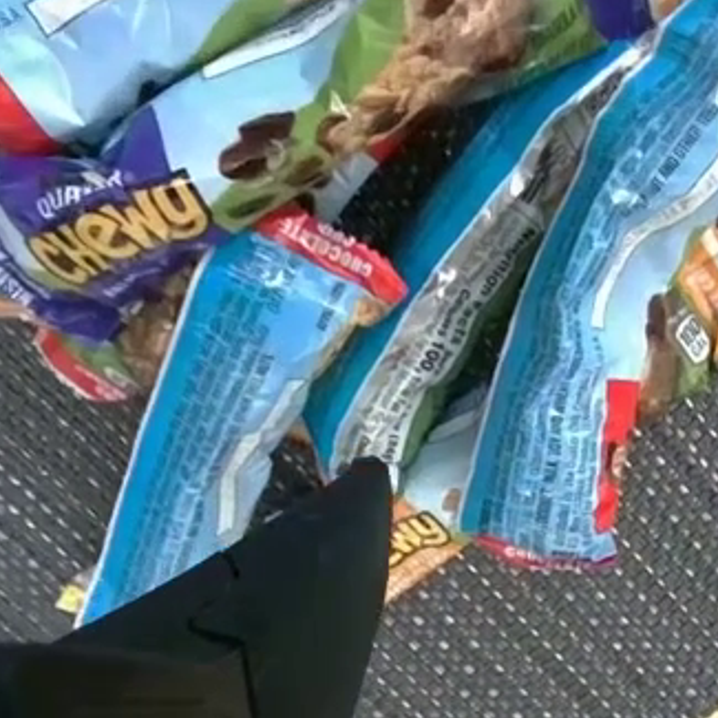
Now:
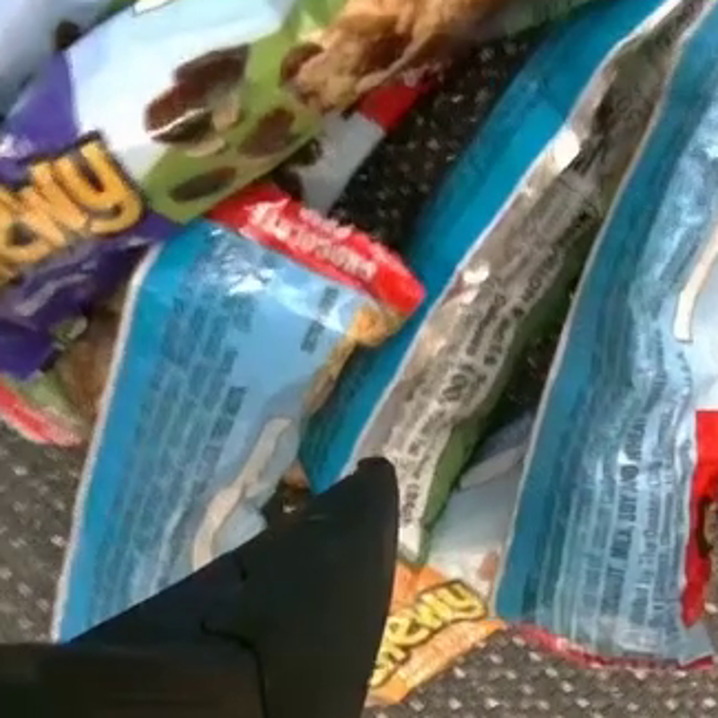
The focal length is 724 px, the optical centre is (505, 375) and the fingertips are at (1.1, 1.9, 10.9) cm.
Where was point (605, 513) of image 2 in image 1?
[539, 450]
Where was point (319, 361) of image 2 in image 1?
[328, 336]
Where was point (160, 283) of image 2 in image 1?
[214, 277]
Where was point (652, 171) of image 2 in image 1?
[575, 207]
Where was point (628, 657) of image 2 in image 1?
[556, 556]
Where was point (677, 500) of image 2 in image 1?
[591, 442]
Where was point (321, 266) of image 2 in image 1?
[332, 266]
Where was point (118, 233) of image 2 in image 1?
[188, 239]
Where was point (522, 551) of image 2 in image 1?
[479, 482]
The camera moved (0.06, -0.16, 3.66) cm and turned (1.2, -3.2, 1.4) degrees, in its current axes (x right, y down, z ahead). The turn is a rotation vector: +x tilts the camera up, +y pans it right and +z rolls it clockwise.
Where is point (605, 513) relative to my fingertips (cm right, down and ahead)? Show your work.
Same point in image 1: (539, 450)
Lens distortion: small
With the camera's turn undone = (539, 450) rotated by (-1.2, 3.2, -1.4) degrees = (582, 464)
Shift in y = 464 - 513 = -49 px
Pixels from centre = 464 - 375 = 89 px
Depth = (focal length * move down - pixels from centre * move ahead) / shift = (724 * (-0.16) - 89 * 3.66) / (-49) = (-115.84 - 325.74) / (-49) = -441.58 / (-49) = 9.0 cm
Right of the camera = (x - centre x) * depth / focal length = (605 - 505) * 9.0 / 724 = 1.2 cm
Down from the camera = (y - centre y) * depth / focal length = (513 - 375) * 9.0 / 724 = 1.7 cm
Offset = (right, down, depth) - fingertips = (1.2, 1.7, 9.0) - (1.1, 1.9, 10.9) = (0.1, -0.2, -1.9) cm
Between the fingers? yes
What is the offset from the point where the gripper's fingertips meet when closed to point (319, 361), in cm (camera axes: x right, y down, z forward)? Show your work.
Same point in image 1: (328, 336)
Lens distortion: small
With the camera's turn undone = (328, 336) rotated by (-1.2, 3.2, -1.4) degrees = (370, 355)
Shift in x = 370 - 319 = 51 px
Pixels from centre = 370 - 505 = -135 px
Depth = (focal length * move right - pixels from centre * move ahead) / shift = (724 * 0.06 - (-135) * 3.66) / 51 = (43.44 - (-494.1)) / 51 = 537.54 / 51 = 10.5 cm
Right of the camera = (x - centre x) * depth / focal length = (319 - 505) * 10.5 / 724 = -2.7 cm
Down from the camera = (y - centre y) * depth / focal length = (361 - 375) * 10.5 / 724 = -0.2 cm
Offset = (right, down, depth) - fingertips = (-2.7, -0.2, 10.5) - (1.1, 1.9, 10.9) = (-3.8, -2.1, -0.4) cm
Between the fingers? no
